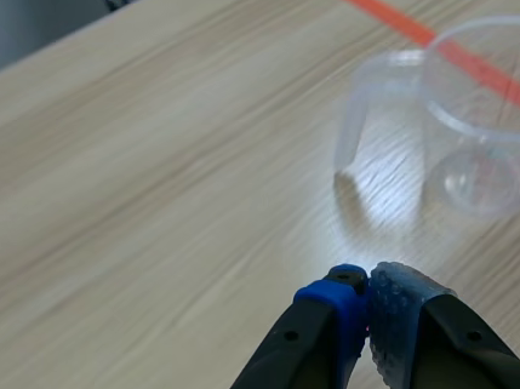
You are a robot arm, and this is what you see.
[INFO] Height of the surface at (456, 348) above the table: 17.1 cm
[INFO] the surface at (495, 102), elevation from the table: 2.9 cm
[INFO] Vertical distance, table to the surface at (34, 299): 0.0 cm
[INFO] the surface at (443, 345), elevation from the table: 16.7 cm
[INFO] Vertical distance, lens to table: 25.3 cm
